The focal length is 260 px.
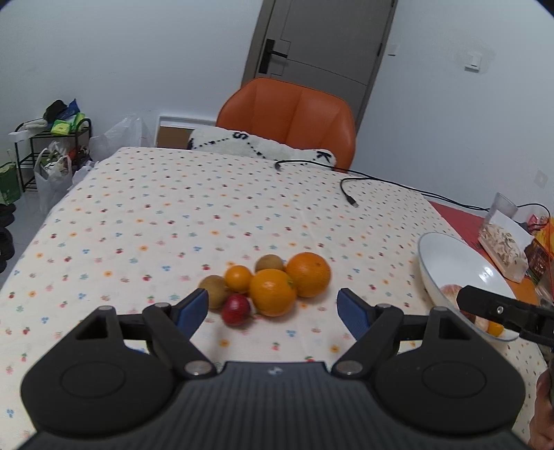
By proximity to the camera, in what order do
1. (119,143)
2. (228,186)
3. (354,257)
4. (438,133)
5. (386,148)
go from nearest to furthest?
(354,257) → (228,186) → (438,133) → (119,143) → (386,148)

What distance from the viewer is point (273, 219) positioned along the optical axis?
0.33 metres

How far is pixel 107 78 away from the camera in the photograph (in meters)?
1.17

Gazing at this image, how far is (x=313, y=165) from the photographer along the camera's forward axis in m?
0.54

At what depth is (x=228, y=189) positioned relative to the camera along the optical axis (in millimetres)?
366

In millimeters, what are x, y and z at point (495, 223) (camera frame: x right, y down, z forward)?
(522, -20, 442)

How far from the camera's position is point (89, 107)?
1240 mm

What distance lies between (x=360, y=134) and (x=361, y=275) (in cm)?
166.7

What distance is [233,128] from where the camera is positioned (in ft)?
2.63

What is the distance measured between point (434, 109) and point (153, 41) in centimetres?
164.2

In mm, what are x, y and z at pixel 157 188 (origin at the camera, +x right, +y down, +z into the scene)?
(-159, -58, 323)

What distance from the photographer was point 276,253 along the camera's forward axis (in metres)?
0.27

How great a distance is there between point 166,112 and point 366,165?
135.5cm

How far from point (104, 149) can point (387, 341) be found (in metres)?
1.62

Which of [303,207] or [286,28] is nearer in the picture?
[303,207]

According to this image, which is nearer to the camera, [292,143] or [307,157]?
[307,157]

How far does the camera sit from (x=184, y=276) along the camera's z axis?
0.22m

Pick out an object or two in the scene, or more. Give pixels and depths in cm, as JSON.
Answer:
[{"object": "red fruit", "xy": [236, 309], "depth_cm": 18.1}]
